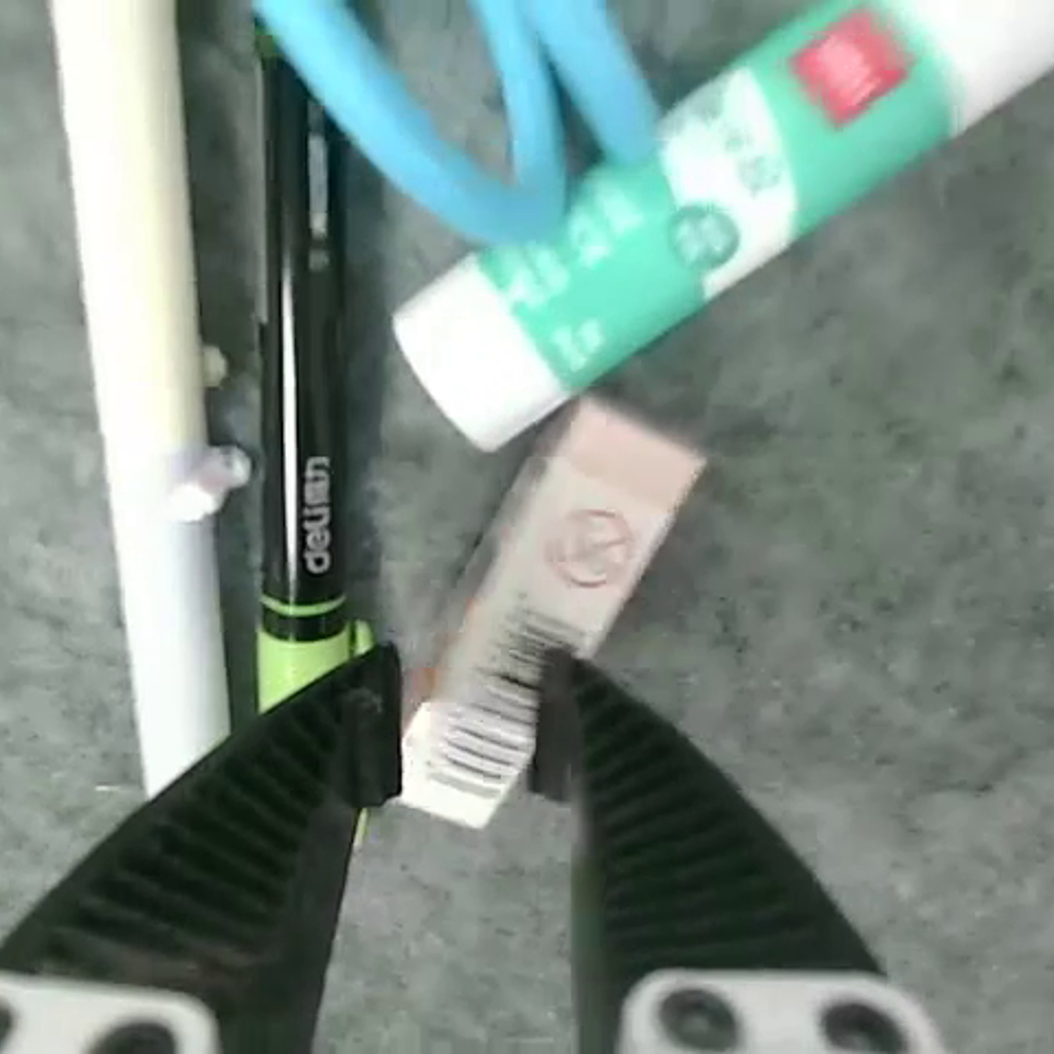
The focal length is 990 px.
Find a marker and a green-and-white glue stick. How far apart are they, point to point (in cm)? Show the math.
Marker: pixel (301, 440), depth ≈ 12.5 cm
Green-and-white glue stick: pixel (730, 185), depth ≈ 10.8 cm
Offset across the image ≈ 5.6 cm
Depth offset = 12.5 - 10.8 = 1.7 cm
Distance = √(offset across the image² + depth offset²) = √(5.6² + 1.7²) = 5.9 cm
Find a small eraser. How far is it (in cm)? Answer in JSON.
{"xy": [565, 561], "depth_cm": 12.1}
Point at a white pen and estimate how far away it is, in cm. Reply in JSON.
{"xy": [141, 396], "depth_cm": 12.2}
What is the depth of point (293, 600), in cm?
13.0
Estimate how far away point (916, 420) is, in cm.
13.1
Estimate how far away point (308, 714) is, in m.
0.116
